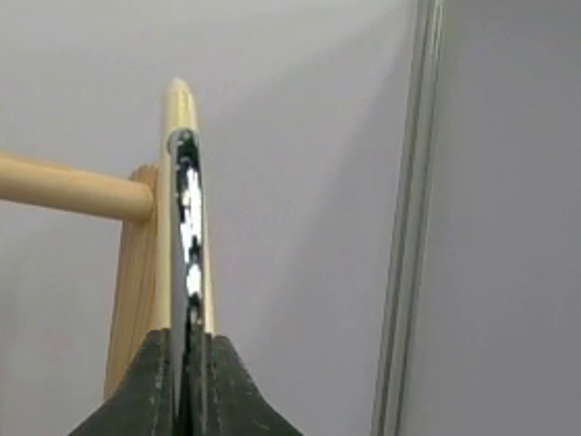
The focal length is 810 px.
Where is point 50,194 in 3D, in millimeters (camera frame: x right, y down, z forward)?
(-140, -14, 463)

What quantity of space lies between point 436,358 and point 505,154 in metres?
0.26

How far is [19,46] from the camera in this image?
683mm

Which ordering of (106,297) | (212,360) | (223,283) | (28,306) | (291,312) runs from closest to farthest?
(212,360), (28,306), (106,297), (223,283), (291,312)

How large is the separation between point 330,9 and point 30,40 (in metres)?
0.40

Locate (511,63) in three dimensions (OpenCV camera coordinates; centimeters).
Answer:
(26.7, -18.7, 102.6)

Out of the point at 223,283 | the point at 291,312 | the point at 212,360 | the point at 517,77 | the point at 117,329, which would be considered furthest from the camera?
the point at 517,77

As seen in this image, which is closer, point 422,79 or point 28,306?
point 28,306

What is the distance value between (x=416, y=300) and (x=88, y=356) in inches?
18.81

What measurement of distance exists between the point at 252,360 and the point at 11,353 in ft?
0.96

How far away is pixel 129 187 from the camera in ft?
1.73

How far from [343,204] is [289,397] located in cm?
24.0

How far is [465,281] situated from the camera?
1020mm

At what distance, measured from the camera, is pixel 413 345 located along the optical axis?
3.461 ft

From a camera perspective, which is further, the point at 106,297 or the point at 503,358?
the point at 503,358

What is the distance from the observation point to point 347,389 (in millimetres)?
1007

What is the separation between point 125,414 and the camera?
100 millimetres

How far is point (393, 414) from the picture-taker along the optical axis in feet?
3.44

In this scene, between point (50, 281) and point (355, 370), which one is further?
point (355, 370)

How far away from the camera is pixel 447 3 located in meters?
1.11

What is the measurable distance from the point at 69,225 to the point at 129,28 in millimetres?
198

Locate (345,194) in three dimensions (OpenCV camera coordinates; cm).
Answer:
(6.4, -2.8, 99.6)

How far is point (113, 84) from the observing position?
0.75 metres
